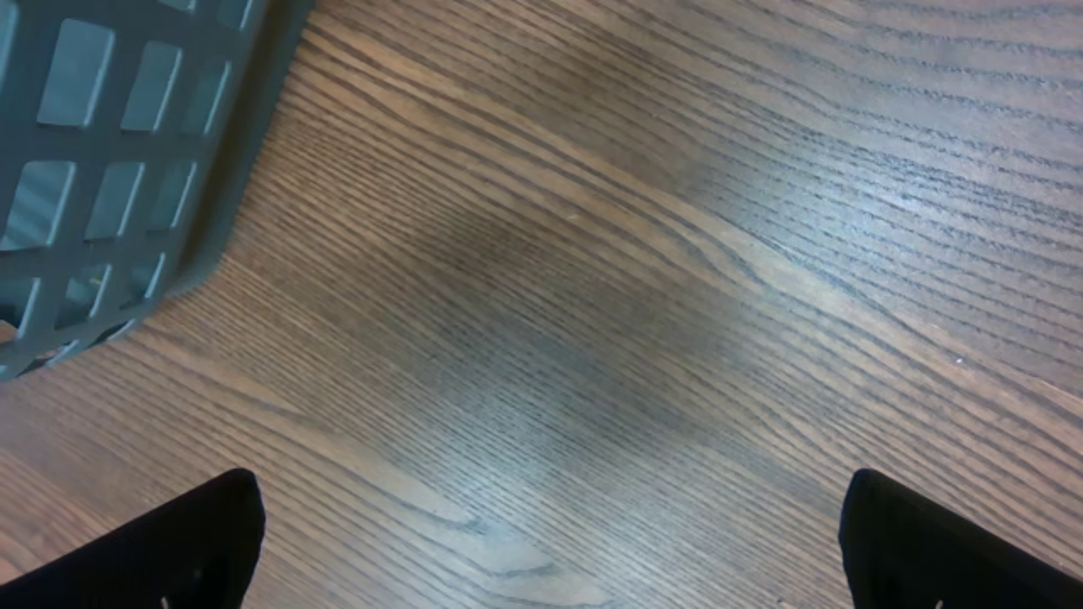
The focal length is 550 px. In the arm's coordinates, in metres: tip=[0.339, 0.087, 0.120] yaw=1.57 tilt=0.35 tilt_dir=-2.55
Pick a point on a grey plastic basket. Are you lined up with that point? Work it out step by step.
Grey plastic basket: at (141, 141)
Where the gripper would land: (606, 338)
Offset right in the image ~ -0.135 m
Offset up in the image ~ 0.069 m
Image right, in the arm's axes = (cos(yaw), sin(yaw)) = (cos(1.57), sin(1.57)) = (0.001, 1.000)
Image up, in the arm's axes = (-sin(yaw), cos(yaw)) = (-1.000, 0.001)
Move = offset right * image right + offset up * image up = -0.135 * (0.001, 1.000) + 0.069 * (-1.000, 0.001) = (-0.069, -0.135) m
Goal = tip + move = (0.339, 0.087) + (-0.069, -0.135) = (0.270, -0.048) m
Length of the move = sqrt((-0.069)**2 + (-0.135)**2) = 0.152 m
Lined up (within 0.02 m)? 0.152 >= 0.02, so no
